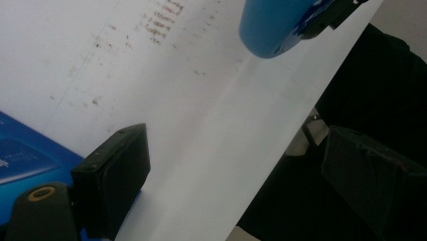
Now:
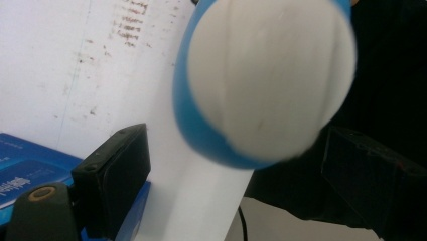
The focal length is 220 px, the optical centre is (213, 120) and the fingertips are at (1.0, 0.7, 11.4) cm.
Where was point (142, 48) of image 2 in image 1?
[167, 48]
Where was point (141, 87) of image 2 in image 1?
[156, 87]
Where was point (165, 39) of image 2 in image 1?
[194, 44]
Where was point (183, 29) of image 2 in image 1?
[214, 40]
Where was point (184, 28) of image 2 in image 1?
[215, 40]
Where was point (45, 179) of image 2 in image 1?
[27, 165]
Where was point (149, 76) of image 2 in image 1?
[167, 78]
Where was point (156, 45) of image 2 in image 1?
[183, 48]
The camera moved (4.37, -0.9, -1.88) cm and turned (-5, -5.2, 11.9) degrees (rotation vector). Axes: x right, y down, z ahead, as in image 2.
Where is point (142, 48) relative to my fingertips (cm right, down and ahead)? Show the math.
Match in image 1: (167, 48)
Lens distortion: small
Corrected for the turn = (167, 48) rotated by (5, 5.2, -11.9) degrees = (170, 37)
Disparity in x = 170 - 142 = 28 px
Pixels from centre = 170 - 213 = -43 px
Depth = (focal length * move right - pixels from centre * move ahead) / disparity = (220 * 4.37 - (-43) * (-1.88)) / 28 = (961.4 - 80.84) / 28 = 880.56 / 28 = 31.4 cm
Right of the camera: about -10.3 cm
Down from the camera: about -10.4 cm
Offset = (right, down, depth) - fingertips = (-10.3, -10.4, 31.4) - (1.0, 0.7, 11.4) = (-11.3, -11.1, 20.0) cm
Is that point where the fingertips would close? no
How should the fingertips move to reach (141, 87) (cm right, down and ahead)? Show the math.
Match in image 1: (156, 87)
Lens distortion: small
Corrected for the turn = (156, 87) rotated by (5, 5.2, -11.9) degrees = (169, 79)
Disparity in x = 169 - 141 = 28 px
Pixels from centre = 169 - 213 = -44 px
Depth = (focal length * move right - pixels from centre * move ahead) / disparity = (220 * 4.37 - (-44) * (-1.88)) / 28 = (961.4 - 82.72) / 28 = 878.68 / 28 = 31.4 cm
Right of the camera = (x - centre x) * depth / focal length = (141 - 213) * 31.4 / 220 = -10.3 cm
Down from the camera = (y - centre y) * depth / focal length = (87 - 120) * 31.4 / 220 = -4.7 cm
Offset = (right, down, depth) - fingertips = (-10.3, -4.7, 31.4) - (1.0, 0.7, 11.4) = (-11.3, -5.4, 20.0) cm
Is that point where the fingertips would close? no
